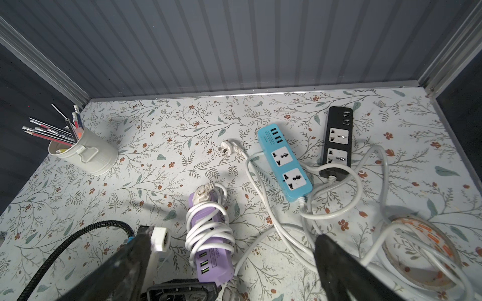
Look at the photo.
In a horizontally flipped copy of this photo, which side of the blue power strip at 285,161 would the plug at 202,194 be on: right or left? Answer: right
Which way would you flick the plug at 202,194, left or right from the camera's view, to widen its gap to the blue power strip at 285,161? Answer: left
